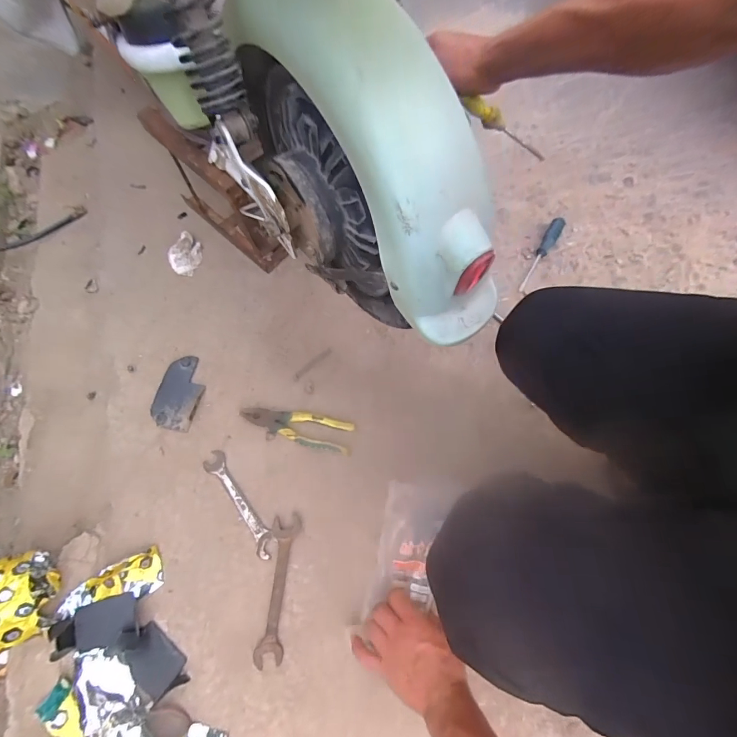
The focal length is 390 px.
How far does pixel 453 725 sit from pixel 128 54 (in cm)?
84.2

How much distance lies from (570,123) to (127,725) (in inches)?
55.10

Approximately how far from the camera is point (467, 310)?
417 millimetres

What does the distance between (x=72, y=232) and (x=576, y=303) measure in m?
1.022

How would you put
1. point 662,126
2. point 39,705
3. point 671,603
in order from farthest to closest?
point 662,126 → point 39,705 → point 671,603

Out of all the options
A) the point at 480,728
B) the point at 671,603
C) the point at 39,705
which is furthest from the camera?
the point at 39,705

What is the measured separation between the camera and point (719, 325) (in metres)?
0.394

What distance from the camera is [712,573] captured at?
310 mm

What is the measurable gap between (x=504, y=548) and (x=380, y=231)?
307 mm

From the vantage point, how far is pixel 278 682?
54.8cm

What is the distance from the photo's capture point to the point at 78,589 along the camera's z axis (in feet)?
1.939

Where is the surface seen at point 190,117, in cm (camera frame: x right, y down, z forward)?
(-25.6, -36.2, 56.8)

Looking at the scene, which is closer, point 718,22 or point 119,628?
point 718,22

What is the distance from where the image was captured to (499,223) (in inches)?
33.58

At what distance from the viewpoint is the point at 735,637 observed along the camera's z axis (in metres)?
0.280

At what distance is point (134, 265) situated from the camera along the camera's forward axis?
0.835 metres

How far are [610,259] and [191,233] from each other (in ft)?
2.891

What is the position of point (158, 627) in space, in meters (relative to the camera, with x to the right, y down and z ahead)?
(-0.306, 0.376, 0.574)

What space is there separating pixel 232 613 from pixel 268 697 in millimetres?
117

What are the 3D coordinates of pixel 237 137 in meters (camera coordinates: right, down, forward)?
(-0.128, -0.226, 0.385)

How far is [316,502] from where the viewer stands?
64.7 cm

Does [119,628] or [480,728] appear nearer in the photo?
[480,728]

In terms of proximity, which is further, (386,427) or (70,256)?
(70,256)
